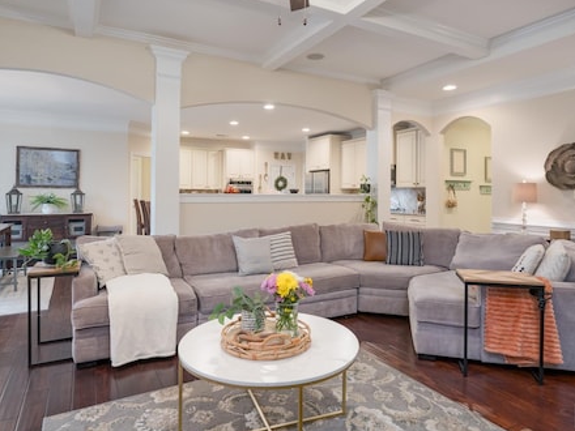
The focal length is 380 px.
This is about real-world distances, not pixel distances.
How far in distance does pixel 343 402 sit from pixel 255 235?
2220 mm

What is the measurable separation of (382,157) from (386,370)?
3.37 metres

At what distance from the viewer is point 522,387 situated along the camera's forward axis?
2522mm

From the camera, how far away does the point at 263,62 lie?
445cm

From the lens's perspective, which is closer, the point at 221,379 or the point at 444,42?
the point at 221,379

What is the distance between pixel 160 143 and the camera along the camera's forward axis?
13.0 ft

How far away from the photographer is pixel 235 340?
1949 mm

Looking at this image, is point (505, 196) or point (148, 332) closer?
point (148, 332)

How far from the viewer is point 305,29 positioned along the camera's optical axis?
11.7ft

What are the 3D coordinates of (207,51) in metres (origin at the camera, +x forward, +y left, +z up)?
(4.14, 0.88, 1.82)

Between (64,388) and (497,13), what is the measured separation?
14.7 feet

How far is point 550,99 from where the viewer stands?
4.60 m

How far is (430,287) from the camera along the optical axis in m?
3.17

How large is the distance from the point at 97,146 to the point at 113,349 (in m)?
5.84

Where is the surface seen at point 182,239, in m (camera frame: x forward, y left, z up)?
(3.79, 1.04, -0.23)

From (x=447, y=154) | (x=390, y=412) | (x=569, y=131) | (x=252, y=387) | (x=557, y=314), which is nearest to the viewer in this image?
(x=252, y=387)

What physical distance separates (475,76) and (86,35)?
14.3 feet

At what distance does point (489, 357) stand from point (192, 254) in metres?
2.67

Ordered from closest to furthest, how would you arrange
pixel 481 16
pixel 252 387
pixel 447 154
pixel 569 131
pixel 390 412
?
pixel 252 387
pixel 390 412
pixel 481 16
pixel 569 131
pixel 447 154

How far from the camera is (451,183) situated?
21.3 ft

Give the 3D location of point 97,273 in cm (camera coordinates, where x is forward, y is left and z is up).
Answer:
(310, 153, -46)

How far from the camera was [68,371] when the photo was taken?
2742mm

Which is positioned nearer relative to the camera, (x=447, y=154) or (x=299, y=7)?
(x=299, y=7)
